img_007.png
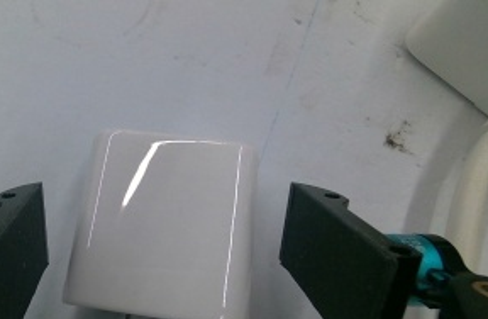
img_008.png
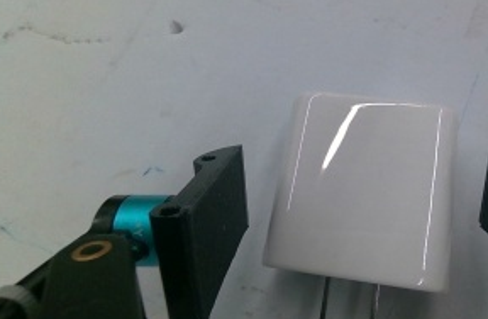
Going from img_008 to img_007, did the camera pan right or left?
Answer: Right
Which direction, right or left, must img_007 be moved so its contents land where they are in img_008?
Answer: Right
